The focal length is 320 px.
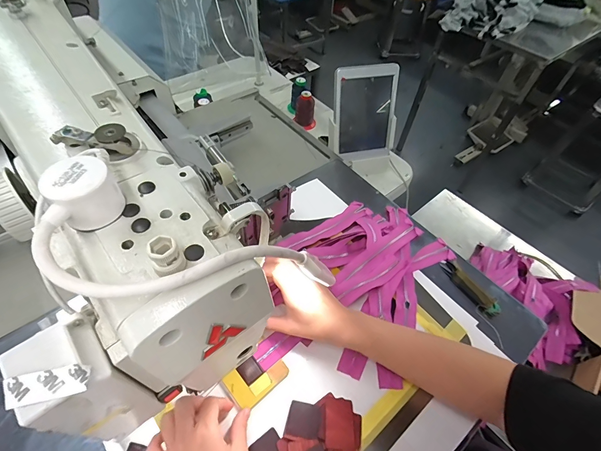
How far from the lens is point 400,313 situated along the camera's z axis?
47.0 cm

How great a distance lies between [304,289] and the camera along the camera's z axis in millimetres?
390

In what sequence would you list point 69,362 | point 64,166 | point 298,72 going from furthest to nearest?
point 298,72, point 64,166, point 69,362

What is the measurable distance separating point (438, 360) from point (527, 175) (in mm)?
1954

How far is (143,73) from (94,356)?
2.039ft

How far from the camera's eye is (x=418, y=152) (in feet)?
6.534

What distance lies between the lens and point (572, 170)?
2164 mm

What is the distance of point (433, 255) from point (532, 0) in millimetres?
1313

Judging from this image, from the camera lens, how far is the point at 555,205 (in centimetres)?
192.1

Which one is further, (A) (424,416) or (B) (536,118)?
(B) (536,118)

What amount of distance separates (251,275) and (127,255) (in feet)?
0.267

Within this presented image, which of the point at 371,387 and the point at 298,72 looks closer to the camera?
the point at 371,387

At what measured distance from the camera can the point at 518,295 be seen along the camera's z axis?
0.750m

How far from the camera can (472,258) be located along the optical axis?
85.7 cm

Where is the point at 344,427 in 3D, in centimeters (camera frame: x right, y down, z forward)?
(5.2, 23.7, 37.9)

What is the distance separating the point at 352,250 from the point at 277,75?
75.6 cm

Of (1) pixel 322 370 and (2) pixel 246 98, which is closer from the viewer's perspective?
(1) pixel 322 370

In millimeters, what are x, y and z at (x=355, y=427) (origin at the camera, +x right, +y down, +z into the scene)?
(66, 240, 383)

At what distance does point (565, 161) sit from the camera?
2210mm

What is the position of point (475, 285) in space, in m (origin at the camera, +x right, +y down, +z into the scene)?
(0.275, 0.093, 0.507)

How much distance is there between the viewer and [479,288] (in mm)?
503

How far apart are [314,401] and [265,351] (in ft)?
0.284

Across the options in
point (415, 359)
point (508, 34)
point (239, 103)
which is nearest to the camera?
point (415, 359)
